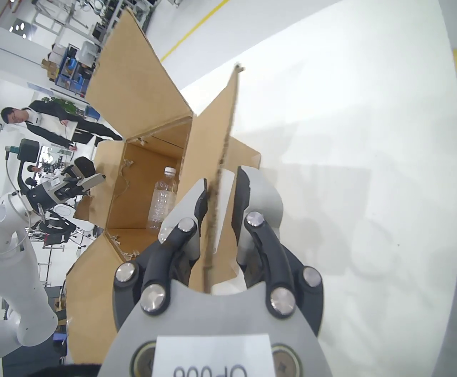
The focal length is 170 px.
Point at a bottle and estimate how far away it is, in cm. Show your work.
Position in the image: (165, 189)
Edges: (156, 230), (170, 167)
Size in pixels = √((170 − 156)² + (230 − 167)²) = 65 px
Physical size ≈ 17.2 cm
Distance = focal length × physical size / size in pixels = 170 × 17.2 / 65 = 45.0 cm
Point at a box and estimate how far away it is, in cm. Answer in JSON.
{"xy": [130, 89], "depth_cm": 26.4}
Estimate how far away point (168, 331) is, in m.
0.05
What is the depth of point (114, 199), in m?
0.42
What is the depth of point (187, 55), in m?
2.05
